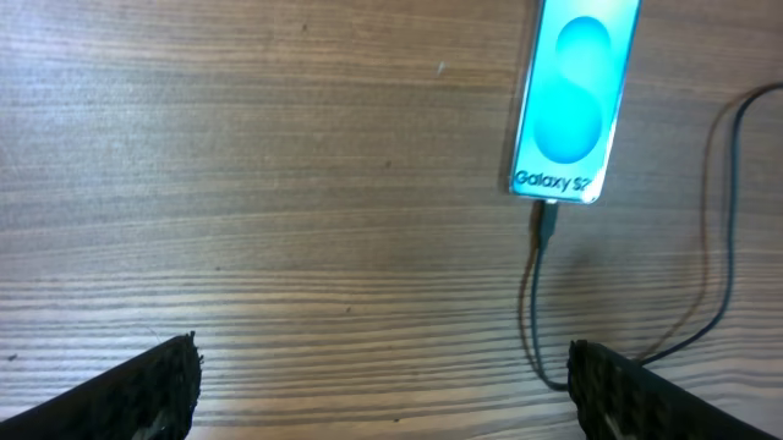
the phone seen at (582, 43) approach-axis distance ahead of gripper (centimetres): 21.2
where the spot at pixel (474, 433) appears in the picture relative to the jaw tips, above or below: below
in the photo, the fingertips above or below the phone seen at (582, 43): below
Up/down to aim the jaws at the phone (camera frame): up
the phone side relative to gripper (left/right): right
